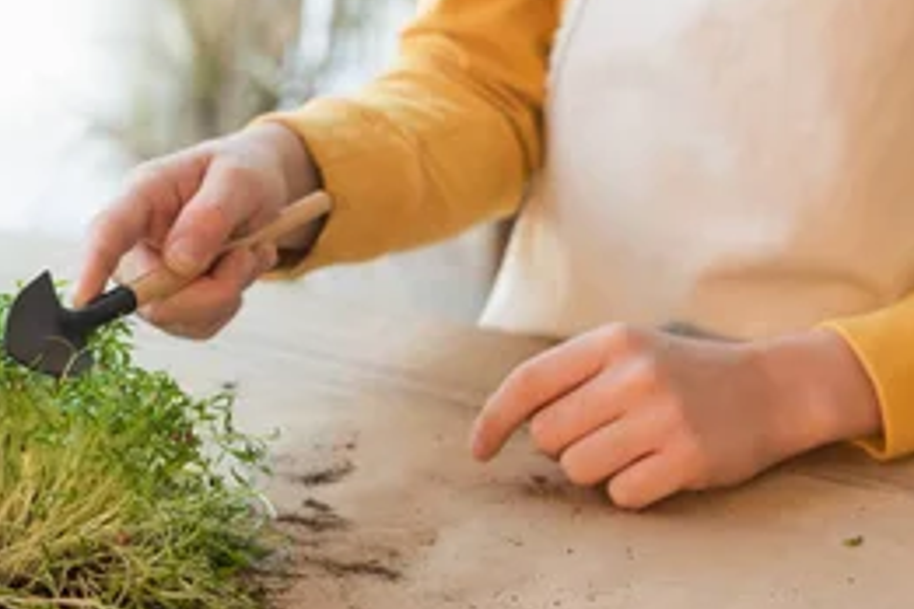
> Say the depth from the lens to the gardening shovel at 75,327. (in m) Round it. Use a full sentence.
The gardening shovel at 75,327 sits 1.16 m from the camera.
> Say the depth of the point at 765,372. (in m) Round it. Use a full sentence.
The point at 765,372 sits 1.23 m from the camera.
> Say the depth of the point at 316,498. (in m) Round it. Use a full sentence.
The point at 316,498 sits 1.23 m from the camera.
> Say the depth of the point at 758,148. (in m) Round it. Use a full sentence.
The point at 758,148 sits 1.33 m from the camera.
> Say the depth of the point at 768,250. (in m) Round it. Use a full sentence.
The point at 768,250 sits 1.34 m from the camera.
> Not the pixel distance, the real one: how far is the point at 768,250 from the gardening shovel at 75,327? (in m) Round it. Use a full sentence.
The 3D distance between the point at 768,250 and the gardening shovel at 75,327 comes to 0.34 m.
